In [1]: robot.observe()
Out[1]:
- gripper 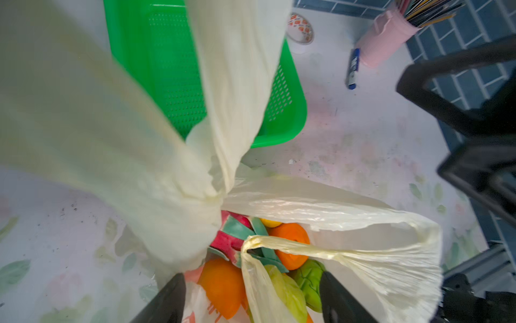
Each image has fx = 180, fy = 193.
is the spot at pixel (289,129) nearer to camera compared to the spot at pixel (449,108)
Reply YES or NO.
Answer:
NO.
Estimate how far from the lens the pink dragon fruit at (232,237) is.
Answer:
~254 mm.
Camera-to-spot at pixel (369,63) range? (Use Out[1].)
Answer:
~517 mm.
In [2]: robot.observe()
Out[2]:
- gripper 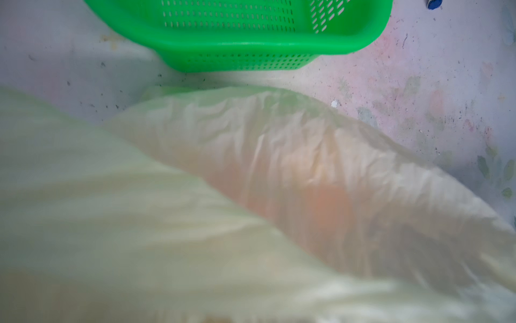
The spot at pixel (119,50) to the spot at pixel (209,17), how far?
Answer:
~110 mm.
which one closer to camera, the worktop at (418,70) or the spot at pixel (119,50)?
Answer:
The spot at pixel (119,50).
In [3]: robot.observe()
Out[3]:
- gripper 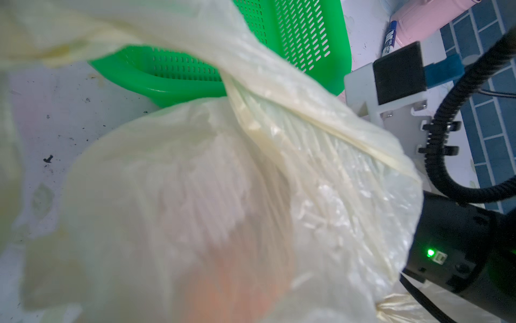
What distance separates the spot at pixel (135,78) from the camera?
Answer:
~120 mm.
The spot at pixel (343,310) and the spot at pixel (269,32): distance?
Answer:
~348 mm.
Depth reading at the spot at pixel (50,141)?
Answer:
~181 mm.
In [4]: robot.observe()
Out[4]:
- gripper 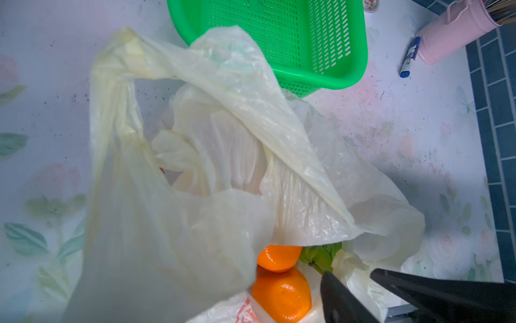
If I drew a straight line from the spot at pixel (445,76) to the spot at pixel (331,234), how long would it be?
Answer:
~652 mm.
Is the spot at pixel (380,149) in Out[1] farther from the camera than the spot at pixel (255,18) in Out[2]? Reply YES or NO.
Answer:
YES.
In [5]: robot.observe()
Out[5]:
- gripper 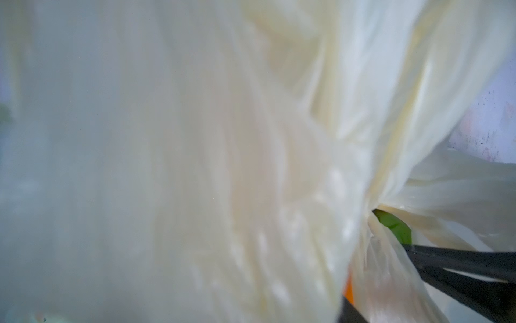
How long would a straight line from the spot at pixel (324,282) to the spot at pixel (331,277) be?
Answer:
~8 mm.
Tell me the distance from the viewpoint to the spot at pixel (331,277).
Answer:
~161 mm.
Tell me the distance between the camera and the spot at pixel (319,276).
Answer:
~161 mm.
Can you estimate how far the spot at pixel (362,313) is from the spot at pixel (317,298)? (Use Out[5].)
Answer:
~102 mm.
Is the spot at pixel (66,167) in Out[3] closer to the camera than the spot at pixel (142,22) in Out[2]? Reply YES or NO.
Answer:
NO.
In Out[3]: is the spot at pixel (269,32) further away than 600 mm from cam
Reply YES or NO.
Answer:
NO.
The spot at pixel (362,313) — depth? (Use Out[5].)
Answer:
~148 mm.
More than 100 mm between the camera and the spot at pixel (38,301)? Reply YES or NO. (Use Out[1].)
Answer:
YES.
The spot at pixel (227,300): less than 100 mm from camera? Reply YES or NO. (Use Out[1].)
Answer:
NO.
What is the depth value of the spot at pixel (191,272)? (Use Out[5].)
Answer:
~156 mm.
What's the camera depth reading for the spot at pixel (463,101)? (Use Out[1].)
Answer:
~552 mm.
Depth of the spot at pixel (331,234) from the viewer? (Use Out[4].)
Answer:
~157 mm.
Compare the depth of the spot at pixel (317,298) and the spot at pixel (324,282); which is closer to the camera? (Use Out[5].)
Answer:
The spot at pixel (317,298).
